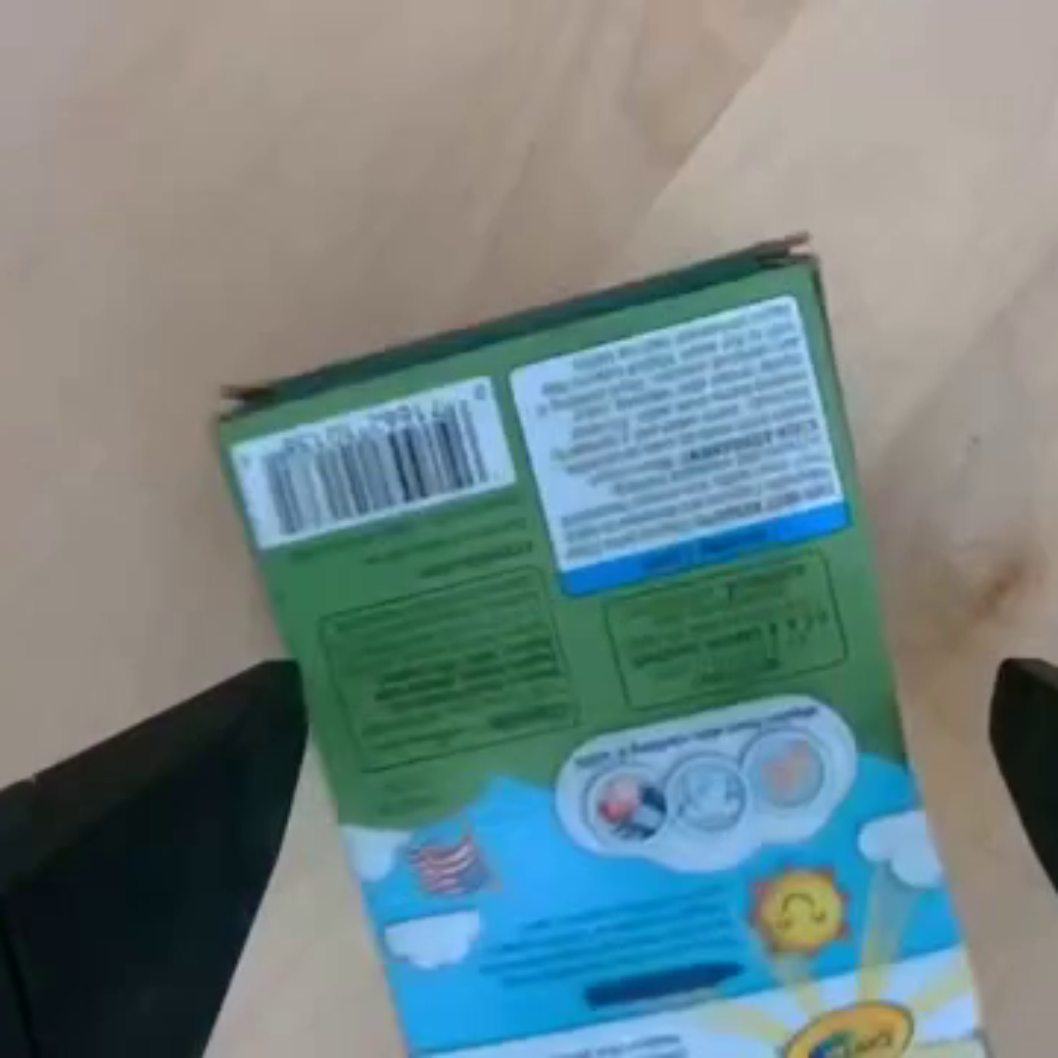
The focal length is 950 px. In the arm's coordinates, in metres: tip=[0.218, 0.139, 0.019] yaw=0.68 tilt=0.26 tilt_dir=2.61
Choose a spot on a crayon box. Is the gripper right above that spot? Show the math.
Crayon box: at (592, 662)
Going straight down, the gripper lands at: (644, 693)
Error right in the picture: about -0.006 m
Error up in the picture: about 0.004 m
Picture right, in the arm's axes = (cos(yaw), sin(yaw)) = (cos(0.68), sin(0.68)) = (0.778, 0.629)
Picture up, in the arm's axes = (-sin(yaw), cos(yaw)) = (-0.629, 0.778)
Move = error right * picture right + error up * picture up = -0.006 * (0.778, 0.629) + 0.004 * (-0.629, 0.778) = (-0.007, -0.001) m
New position = tip + move = (0.218, 0.139) + (-0.007, -0.001) = (0.211, 0.138) m
Distance to move = sqrt((-0.007)^2 + (-0.001)^2) = 0.007 m
Lined up (within 0.02 m)? 0.007 < 0.02, so yes
